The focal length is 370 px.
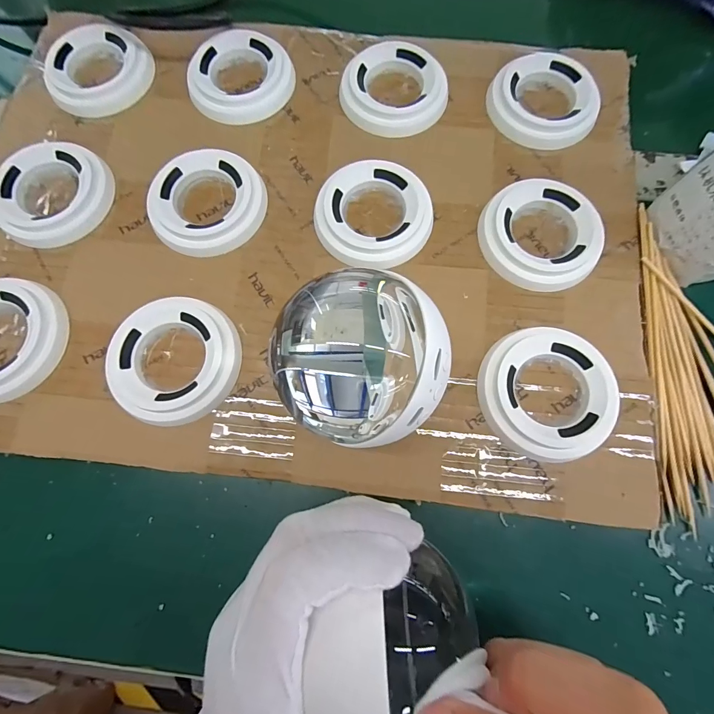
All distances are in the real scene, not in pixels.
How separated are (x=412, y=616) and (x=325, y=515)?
0.163 feet

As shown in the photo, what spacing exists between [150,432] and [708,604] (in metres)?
0.30

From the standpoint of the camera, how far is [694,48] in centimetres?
32.4

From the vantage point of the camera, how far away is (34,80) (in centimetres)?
26.6

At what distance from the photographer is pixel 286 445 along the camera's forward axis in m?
0.20

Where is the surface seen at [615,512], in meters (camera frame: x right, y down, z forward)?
(0.133, 0.080, 0.192)

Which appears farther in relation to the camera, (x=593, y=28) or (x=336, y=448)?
(x=593, y=28)

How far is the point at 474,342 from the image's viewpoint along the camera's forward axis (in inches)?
8.44

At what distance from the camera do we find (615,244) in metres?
0.23

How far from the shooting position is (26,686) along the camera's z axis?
730 mm

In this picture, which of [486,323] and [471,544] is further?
[486,323]

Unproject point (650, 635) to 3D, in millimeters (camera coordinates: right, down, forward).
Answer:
(145, 138, 185)

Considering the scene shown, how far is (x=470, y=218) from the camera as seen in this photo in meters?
0.23

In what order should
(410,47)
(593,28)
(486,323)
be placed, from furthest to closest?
1. (593,28)
2. (410,47)
3. (486,323)

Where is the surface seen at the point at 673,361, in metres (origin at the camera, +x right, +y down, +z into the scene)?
(0.181, 0.003, 0.214)

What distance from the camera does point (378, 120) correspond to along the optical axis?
0.813 feet

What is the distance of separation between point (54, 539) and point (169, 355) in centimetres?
11.2

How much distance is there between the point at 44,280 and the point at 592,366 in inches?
12.53

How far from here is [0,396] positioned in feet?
0.66

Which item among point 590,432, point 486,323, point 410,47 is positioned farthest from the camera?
point 410,47

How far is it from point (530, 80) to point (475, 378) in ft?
0.71

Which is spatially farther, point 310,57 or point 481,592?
point 310,57

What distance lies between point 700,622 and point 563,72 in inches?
13.14
